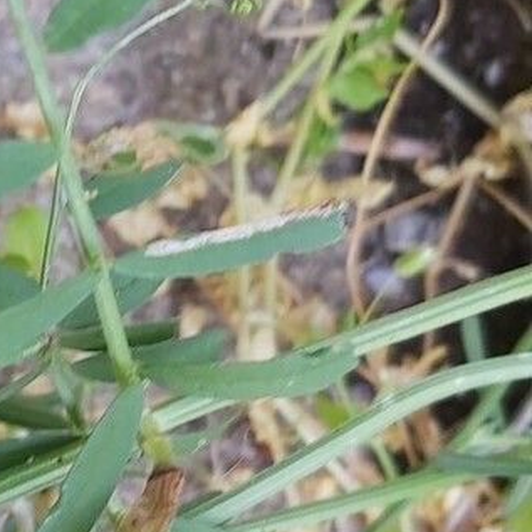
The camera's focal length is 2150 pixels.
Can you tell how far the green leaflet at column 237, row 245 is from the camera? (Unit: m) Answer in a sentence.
The green leaflet at column 237, row 245 is at a depth of 0.191 m.
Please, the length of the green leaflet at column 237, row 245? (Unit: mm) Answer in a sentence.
Based on the photo, the length of the green leaflet at column 237, row 245 is estimated at 21 mm.
